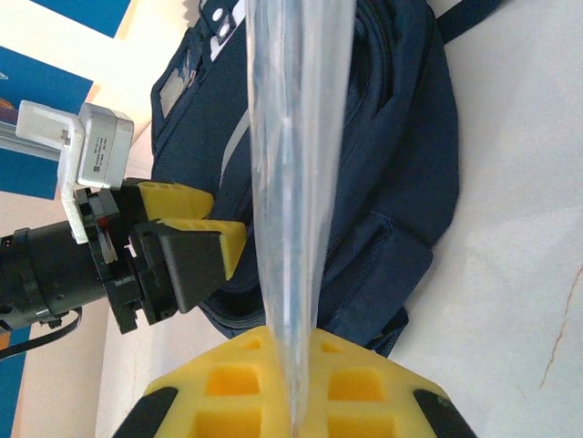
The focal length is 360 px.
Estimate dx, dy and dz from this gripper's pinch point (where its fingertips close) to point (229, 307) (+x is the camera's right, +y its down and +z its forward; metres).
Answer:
(-0.048, 0.037, 0.188)

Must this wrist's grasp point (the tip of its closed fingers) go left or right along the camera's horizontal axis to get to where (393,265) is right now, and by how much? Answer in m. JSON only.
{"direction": "right", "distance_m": 0.059}

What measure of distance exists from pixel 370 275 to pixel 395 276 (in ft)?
0.053

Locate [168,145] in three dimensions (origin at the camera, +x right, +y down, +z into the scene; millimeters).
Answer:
(-125, -75, 370)

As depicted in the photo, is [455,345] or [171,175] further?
[171,175]

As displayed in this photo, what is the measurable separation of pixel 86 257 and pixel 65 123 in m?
0.080

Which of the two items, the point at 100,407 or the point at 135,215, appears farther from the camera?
the point at 100,407

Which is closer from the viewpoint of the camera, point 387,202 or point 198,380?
point 198,380

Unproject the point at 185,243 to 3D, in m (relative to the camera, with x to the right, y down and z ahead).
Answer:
(-0.061, 0.015, 0.211)

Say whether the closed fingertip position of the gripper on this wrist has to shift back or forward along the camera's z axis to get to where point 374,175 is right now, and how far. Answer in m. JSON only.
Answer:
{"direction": "forward", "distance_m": 0.102}

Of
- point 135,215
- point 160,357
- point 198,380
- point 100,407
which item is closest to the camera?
point 198,380

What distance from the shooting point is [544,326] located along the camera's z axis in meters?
0.174

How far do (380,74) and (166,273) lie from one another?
0.555 ft

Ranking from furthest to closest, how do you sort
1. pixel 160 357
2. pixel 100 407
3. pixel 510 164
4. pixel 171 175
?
pixel 100 407 → pixel 160 357 → pixel 171 175 → pixel 510 164

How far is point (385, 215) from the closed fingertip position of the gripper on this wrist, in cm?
12.7

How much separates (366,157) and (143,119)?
0.714 metres

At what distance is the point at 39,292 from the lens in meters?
0.207

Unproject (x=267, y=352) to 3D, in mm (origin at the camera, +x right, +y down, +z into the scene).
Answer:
(-5, 29, 77)

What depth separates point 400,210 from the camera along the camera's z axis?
0.208 m

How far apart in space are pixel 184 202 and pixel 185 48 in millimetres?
259

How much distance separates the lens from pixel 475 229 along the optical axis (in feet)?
0.682

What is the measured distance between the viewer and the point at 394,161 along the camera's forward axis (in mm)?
210

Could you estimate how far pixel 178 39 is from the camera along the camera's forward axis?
23.03 inches

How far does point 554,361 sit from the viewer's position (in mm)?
169

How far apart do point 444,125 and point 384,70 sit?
5.6 centimetres

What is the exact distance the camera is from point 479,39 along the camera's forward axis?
0.228m

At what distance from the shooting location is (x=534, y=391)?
0.173 m
